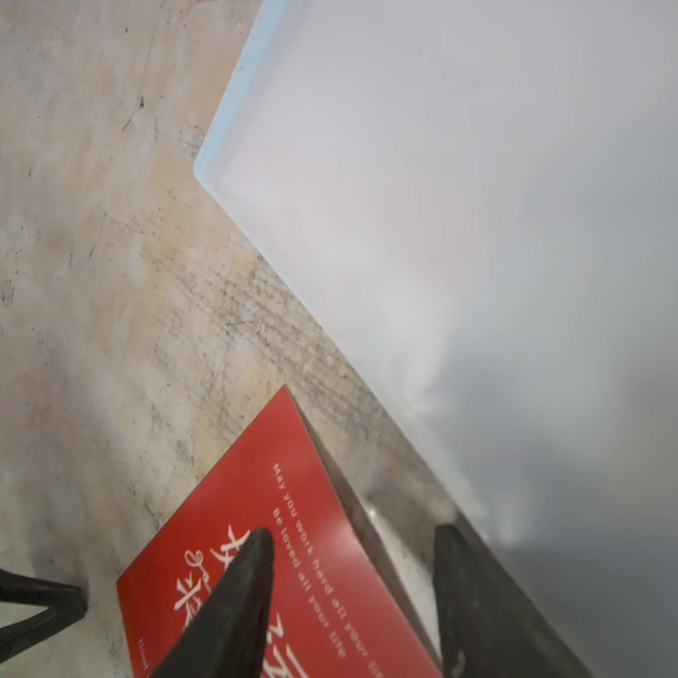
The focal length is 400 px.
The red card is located 37 mm from the end effector's fingertips.
